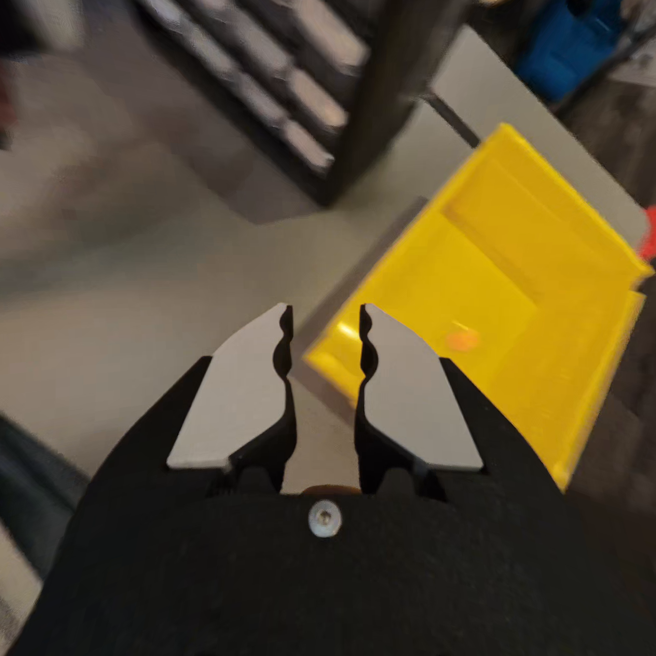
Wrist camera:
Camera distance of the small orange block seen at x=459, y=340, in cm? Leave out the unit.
32.9
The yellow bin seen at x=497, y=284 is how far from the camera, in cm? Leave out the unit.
35.9
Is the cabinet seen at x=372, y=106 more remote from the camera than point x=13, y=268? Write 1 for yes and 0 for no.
0
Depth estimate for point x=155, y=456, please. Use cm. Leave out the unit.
6.3
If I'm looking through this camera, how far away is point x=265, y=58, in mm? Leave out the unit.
216
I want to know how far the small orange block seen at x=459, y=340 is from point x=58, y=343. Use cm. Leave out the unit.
39.8
